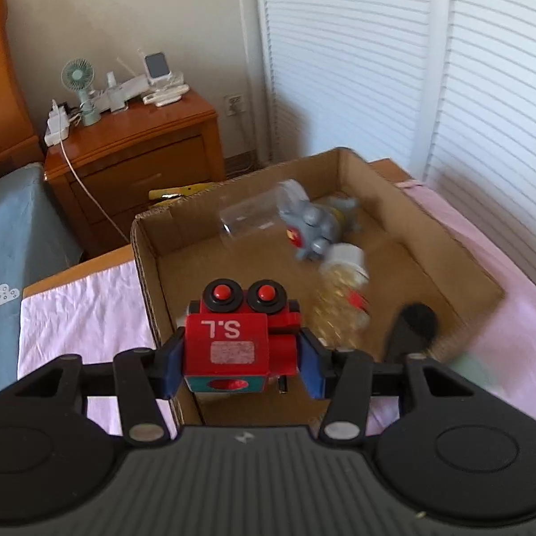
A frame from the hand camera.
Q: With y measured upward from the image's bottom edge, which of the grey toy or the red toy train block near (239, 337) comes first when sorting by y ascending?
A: the red toy train block
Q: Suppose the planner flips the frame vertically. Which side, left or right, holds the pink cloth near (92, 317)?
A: left
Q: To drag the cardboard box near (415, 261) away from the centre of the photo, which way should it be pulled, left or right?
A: right
